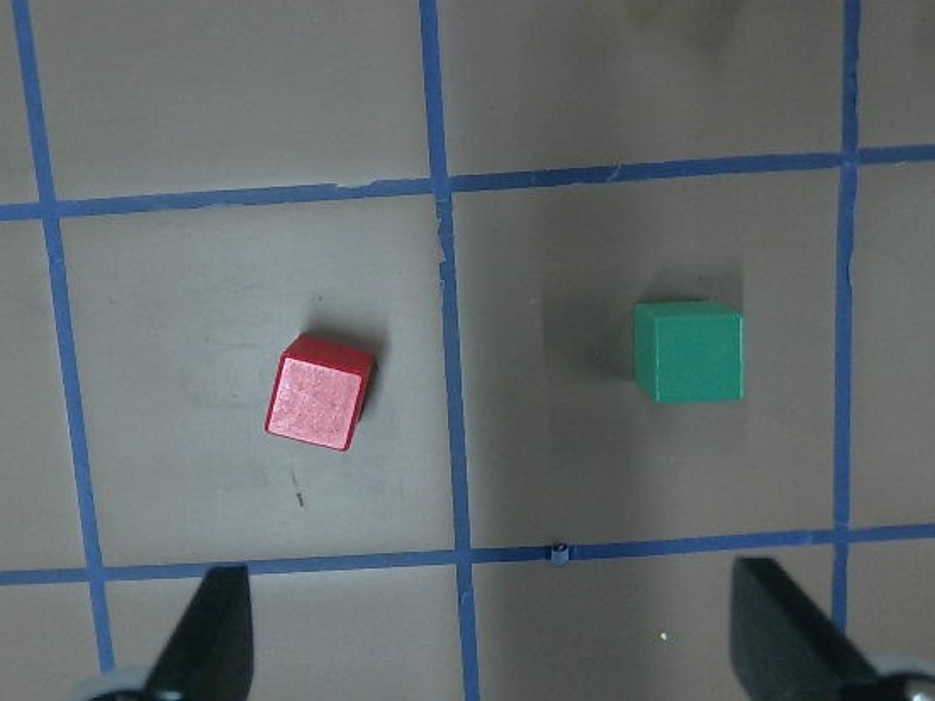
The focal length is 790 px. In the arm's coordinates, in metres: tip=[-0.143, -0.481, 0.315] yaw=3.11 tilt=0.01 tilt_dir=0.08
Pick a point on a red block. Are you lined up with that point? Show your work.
Red block: at (323, 377)
Going straight down, the gripper lands at: (455, 328)
Error right in the image ≈ -0.076 m
Error up in the image ≈ -0.019 m
Image right, in the arm's axes = (cos(yaw), sin(yaw)) = (cos(3.11), sin(3.11)) = (-1.000, 0.032)
Image up, in the arm's axes = (-sin(yaw), cos(yaw)) = (-0.032, -1.000)
Move = error right × image right + error up × image up = -0.076 × (-1.000, 0.032) + (-0.019) × (-0.032, -1.000) = (0.077, 0.017) m
Target = tip + move = (-0.143, -0.481) + (0.077, 0.017) = (-0.066, -0.464) m
Distance to move = √(0.077² + 0.017²) = 0.079 m
Lined up (within 0.02 m)? 0.079 ≥ 0.02, so no
